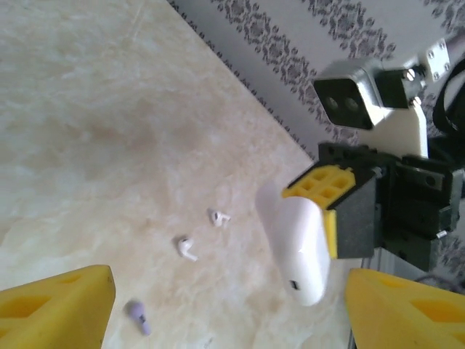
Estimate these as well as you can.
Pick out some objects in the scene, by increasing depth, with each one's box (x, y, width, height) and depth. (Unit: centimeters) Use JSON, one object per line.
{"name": "purple earbud", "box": [127, 301, 24, 34], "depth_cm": 28.7}
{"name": "white earbud", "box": [178, 238, 20, 24], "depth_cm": 34.7}
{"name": "white earbud", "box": [208, 209, 23, 18], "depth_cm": 39.5}

